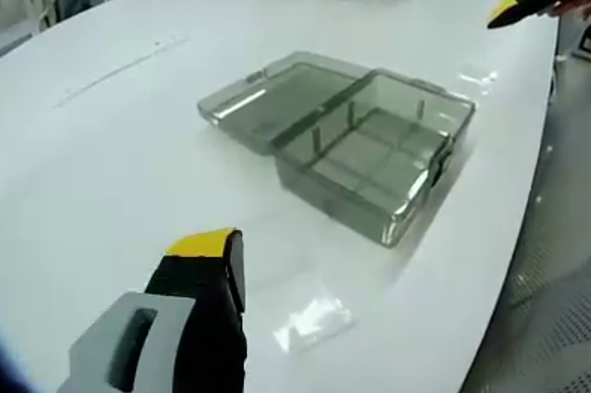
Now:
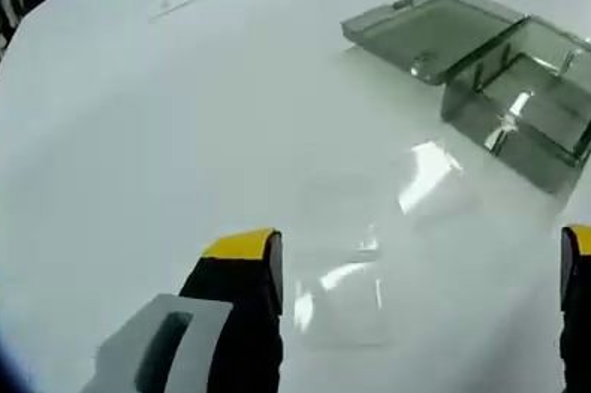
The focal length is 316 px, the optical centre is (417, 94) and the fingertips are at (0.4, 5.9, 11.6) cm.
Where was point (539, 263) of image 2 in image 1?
[379, 320]
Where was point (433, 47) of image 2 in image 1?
[275, 117]
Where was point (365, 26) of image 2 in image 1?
[218, 104]
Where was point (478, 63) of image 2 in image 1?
[313, 128]
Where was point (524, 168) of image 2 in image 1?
[362, 226]
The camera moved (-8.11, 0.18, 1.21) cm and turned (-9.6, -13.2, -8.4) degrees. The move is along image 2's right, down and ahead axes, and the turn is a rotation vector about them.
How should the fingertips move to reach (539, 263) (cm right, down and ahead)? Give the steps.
Match in image 1: (379, 320)
Lens distortion: too large to triangulate
Depth by eye: about 17.2 cm
Right of the camera: about 7.9 cm
Down from the camera: about 11.0 cm
Offset = (right, down, depth) - fingertips = (7.9, 11.0, 17.2) - (0.4, 5.9, 11.6) = (7.5, 5.1, 5.6) cm
Would the fingertips close on that exact spot? no
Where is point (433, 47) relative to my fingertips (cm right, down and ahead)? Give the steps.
Match in image 1: (275, 117)
Lens distortion: too large to triangulate
Depth by eye: about 28.4 cm
Right of the camera = (x - centre x) * depth / focal length = (433 - 417) * 28.4 / 316 = 1.4 cm
Down from the camera = (y - centre y) * depth / focal length = (47 - 94) * 28.4 / 316 = -4.2 cm
Offset = (right, down, depth) - fingertips = (1.4, -4.2, 28.4) - (0.4, 5.9, 11.6) = (1.0, -10.1, 16.8) cm
Would the fingertips close on that exact spot? no
